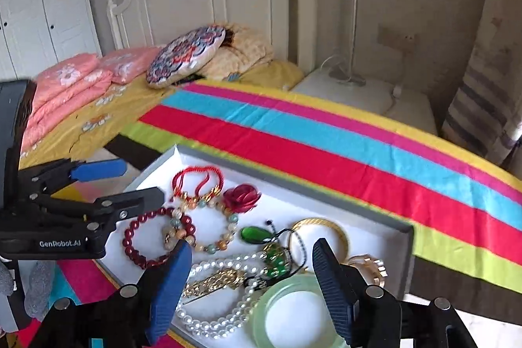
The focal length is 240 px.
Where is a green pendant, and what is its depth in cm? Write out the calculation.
Location: (250, 234)
Endpoints: (240, 235), (272, 235)
Size in the image = 272 − 240 = 32 px
True size ≈ 3.1 cm
Distance from the camera = focal length × true size ÷ size in the image = 240 × 3.1 ÷ 32 = 23.2 cm
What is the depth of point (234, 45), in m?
0.893
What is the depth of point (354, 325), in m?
0.067
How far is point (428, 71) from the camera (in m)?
0.707
